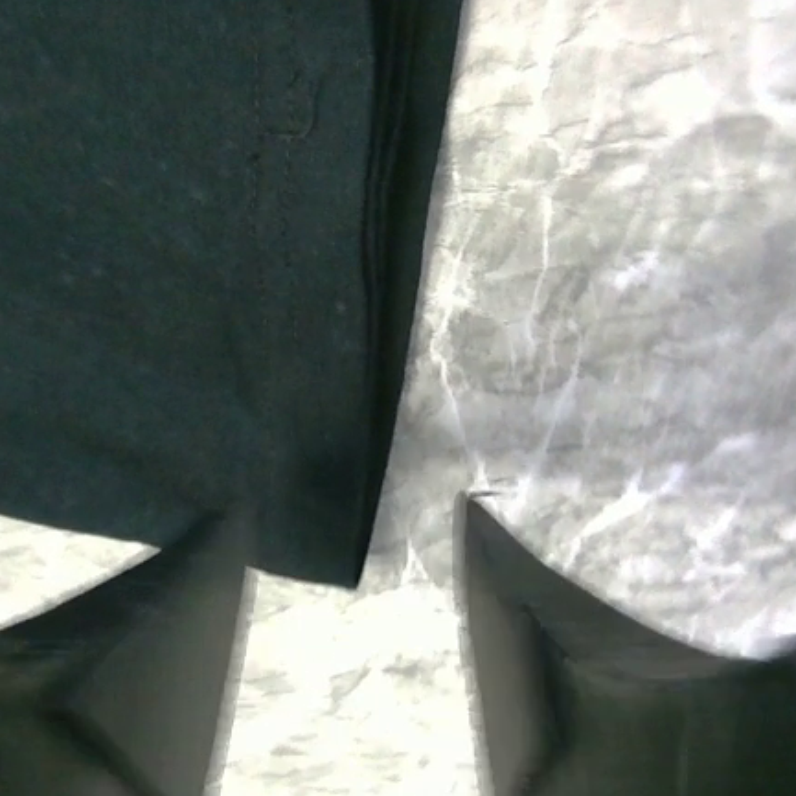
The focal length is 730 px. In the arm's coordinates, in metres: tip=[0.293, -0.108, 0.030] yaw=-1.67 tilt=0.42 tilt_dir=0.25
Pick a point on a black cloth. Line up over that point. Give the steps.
Black cloth: pixel (103, 230)
Spot straight below the gripper: (368, 468)
Error right in the picture ≈ -0.053 m
Error up in the picture ≈ 0.052 m
Picture right, in the arm's axes = (cos(yaw), sin(yaw)) = (cos(-1.67), sin(-1.67)) = (-0.099, -0.995)
Picture up, in the arm's axes = (-sin(yaw), cos(yaw)) = (0.995, -0.099)
Move = error right · picture right + error up · picture up = -0.053 · (-0.099, -0.995) + 0.052 · (0.995, -0.099) = (0.057, 0.048) m
Target = tip + move = (0.293, -0.108) + (0.057, 0.048) = (0.350, -0.060) m
Distance to move = √(0.057² + 0.048²) = 0.075 m
Lined up before the move (within 0.02 m)? 0.075 ≥ 0.02, so no
